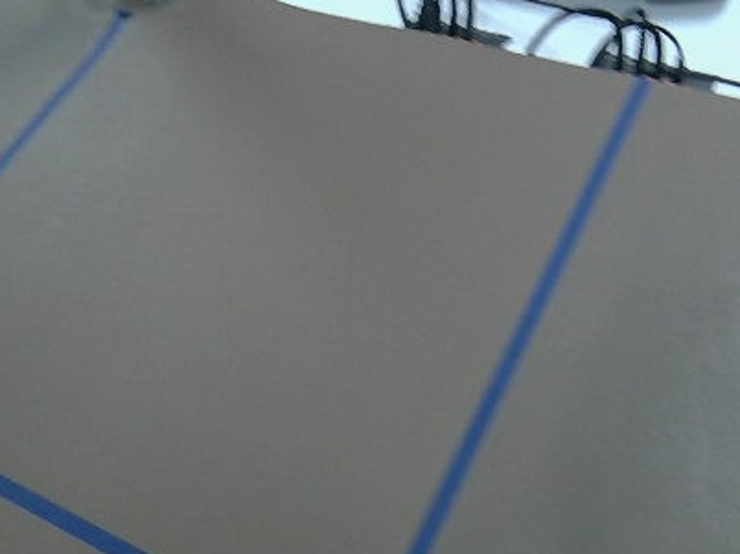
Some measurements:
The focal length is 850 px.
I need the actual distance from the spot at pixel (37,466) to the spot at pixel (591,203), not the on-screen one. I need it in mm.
352 mm.

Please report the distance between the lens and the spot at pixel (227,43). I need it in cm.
65.9 cm.

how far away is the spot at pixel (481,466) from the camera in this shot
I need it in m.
0.423 m.

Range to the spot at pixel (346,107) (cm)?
59.3 cm.

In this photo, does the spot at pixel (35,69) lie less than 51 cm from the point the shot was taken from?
No.

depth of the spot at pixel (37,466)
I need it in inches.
18.7 in.

